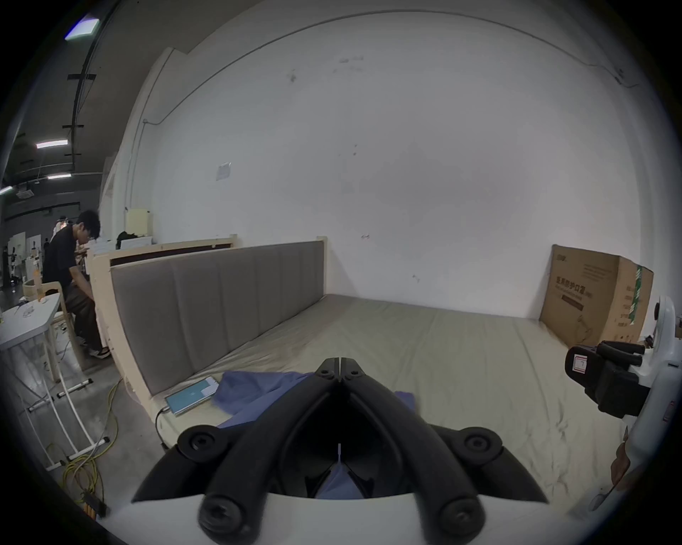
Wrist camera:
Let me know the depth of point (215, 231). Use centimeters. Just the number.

167.2

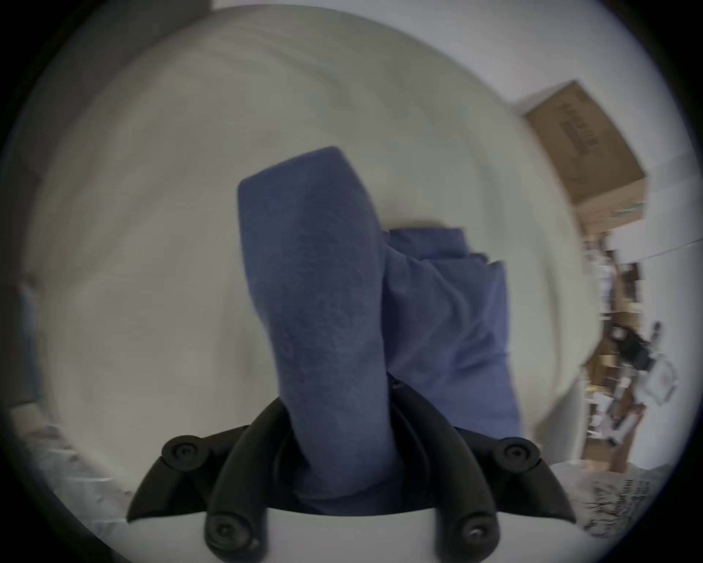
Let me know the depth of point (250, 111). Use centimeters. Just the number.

13.5

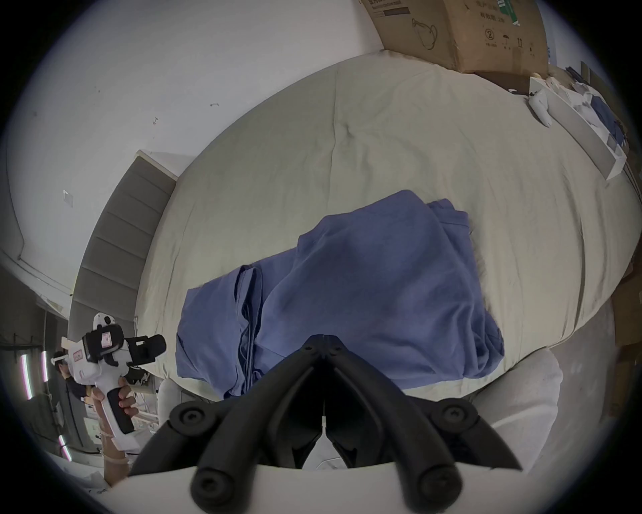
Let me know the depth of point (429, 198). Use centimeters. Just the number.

19.3

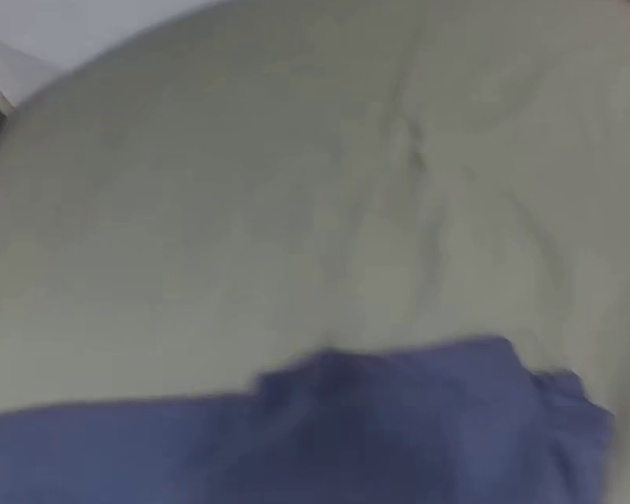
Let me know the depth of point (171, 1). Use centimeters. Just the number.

97.7

